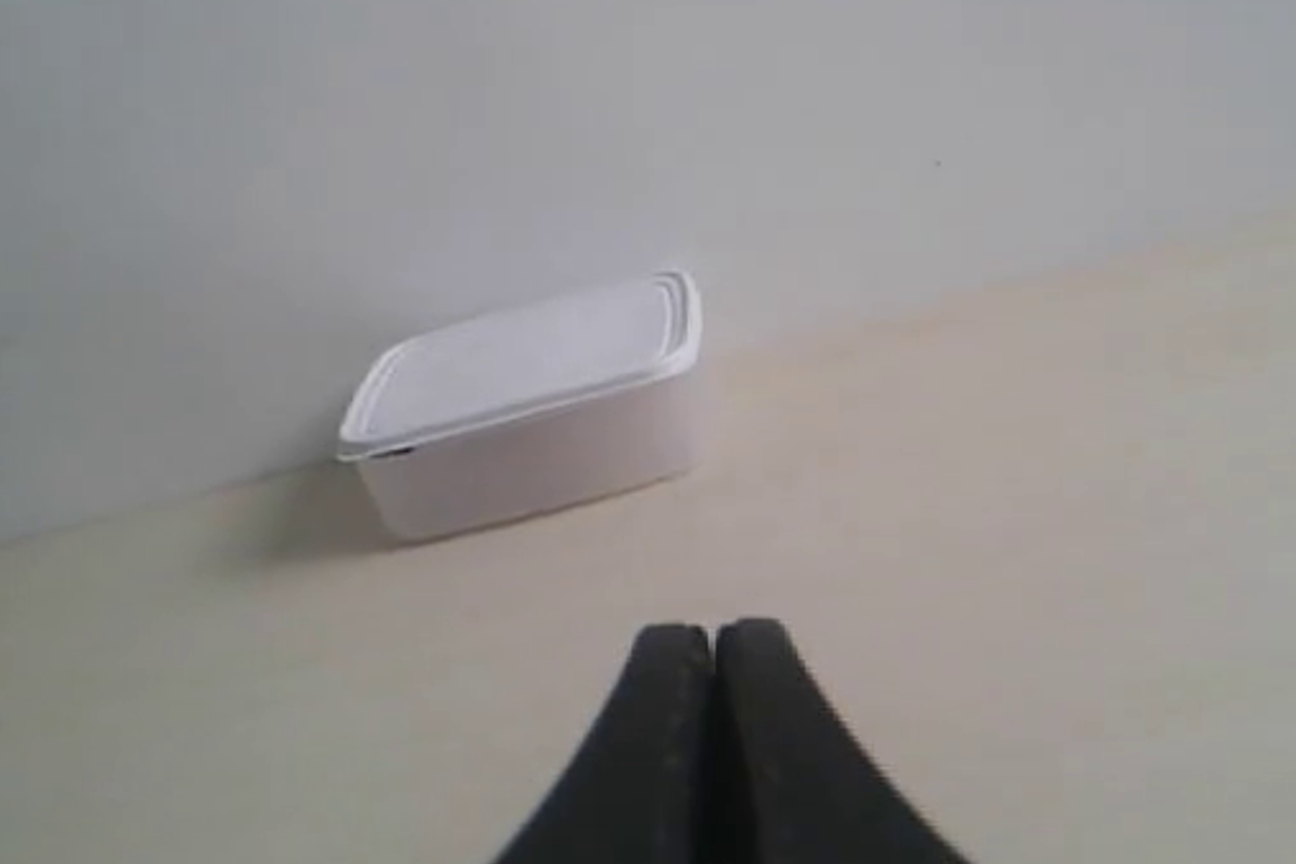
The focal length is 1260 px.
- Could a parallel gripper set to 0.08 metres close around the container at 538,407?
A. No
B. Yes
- A. No
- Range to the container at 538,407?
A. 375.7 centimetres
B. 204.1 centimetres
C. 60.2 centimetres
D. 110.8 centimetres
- C. 60.2 centimetres
